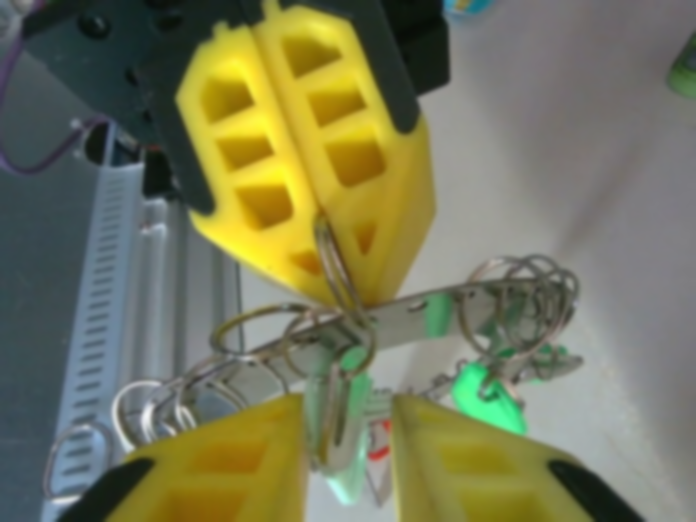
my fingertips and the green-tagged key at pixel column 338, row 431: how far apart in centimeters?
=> 0.5 cm
